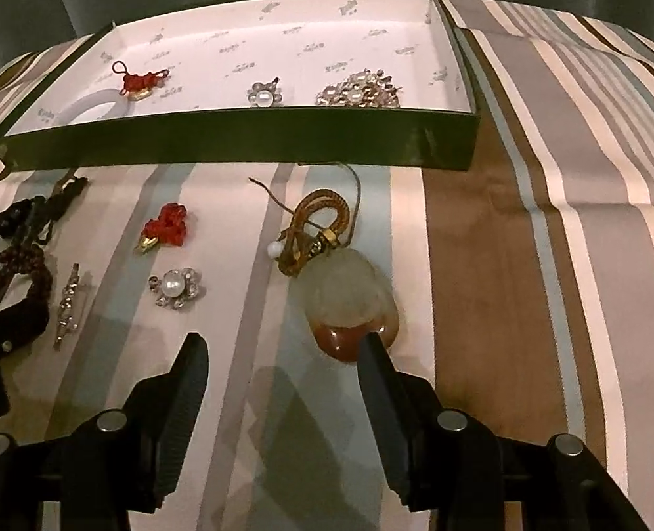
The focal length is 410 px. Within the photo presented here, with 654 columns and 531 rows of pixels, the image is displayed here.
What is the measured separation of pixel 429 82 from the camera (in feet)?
0.810

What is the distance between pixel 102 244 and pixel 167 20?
10.97 inches

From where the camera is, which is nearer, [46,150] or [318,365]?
[318,365]

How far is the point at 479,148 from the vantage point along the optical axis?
0.204m

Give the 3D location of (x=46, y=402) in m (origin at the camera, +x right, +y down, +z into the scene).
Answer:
(-0.118, 0.061, 0.134)

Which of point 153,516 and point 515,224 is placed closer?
point 153,516

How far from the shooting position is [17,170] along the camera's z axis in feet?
0.771

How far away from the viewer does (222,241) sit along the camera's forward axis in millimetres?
180

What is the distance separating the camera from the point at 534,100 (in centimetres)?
23.3

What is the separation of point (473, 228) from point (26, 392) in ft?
0.706

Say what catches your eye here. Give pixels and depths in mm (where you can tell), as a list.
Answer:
- white bangle (89, 105)
- green tray (244, 142): 198 mm
- red knot charm (139, 82): 262 mm
- brown cord (293, 249)
- striped cloth (612, 247): 159 mm

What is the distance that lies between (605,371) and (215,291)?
0.165 meters

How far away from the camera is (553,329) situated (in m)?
0.141

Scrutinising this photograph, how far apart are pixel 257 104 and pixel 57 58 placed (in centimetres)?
41.6

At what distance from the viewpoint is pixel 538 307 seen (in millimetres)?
148

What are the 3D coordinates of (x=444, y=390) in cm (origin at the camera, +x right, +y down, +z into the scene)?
(4.2, 4.4, 13.4)

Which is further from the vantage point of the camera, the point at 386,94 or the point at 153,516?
the point at 386,94

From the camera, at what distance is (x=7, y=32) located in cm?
58.5
